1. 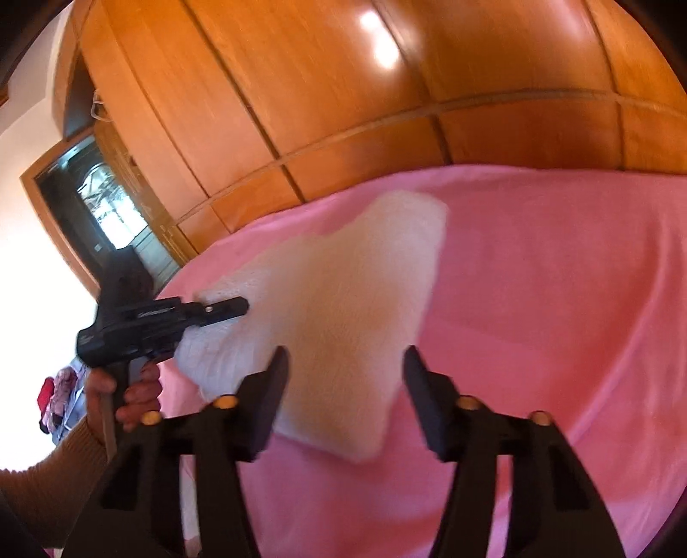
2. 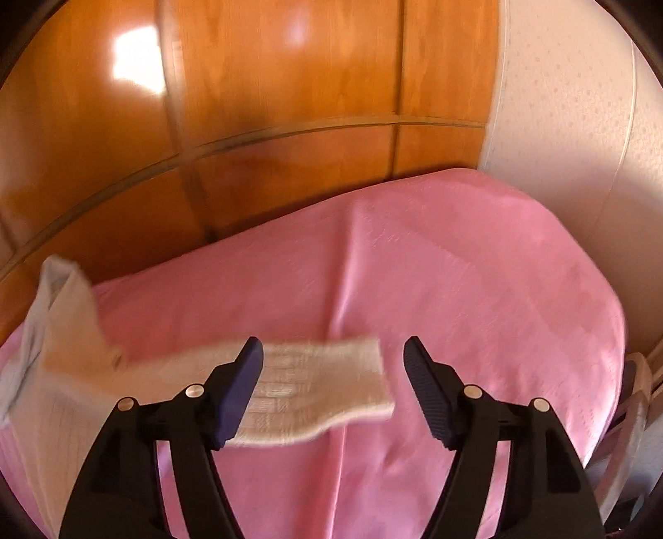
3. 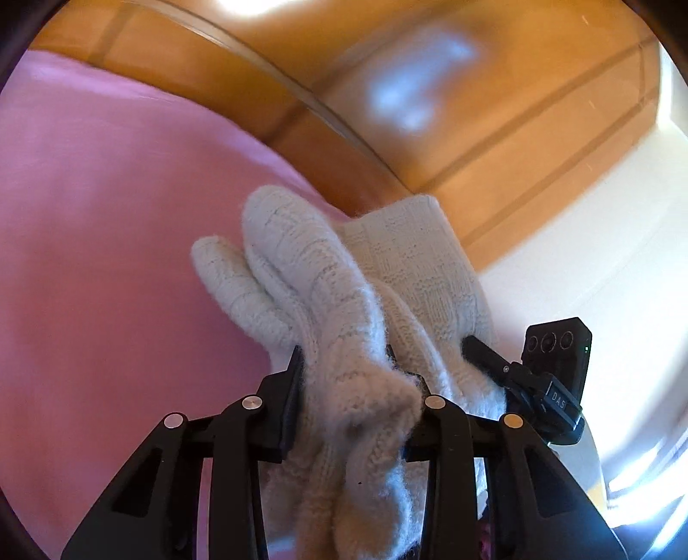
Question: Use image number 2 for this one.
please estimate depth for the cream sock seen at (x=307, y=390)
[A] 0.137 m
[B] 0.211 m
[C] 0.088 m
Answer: B

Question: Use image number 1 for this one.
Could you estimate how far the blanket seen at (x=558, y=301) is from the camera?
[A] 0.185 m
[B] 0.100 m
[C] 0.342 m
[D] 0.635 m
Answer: A

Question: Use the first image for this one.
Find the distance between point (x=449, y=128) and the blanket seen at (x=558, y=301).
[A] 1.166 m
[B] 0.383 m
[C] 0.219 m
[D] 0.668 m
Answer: B

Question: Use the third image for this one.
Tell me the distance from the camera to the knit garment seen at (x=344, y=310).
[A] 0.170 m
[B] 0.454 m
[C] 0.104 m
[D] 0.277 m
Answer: C

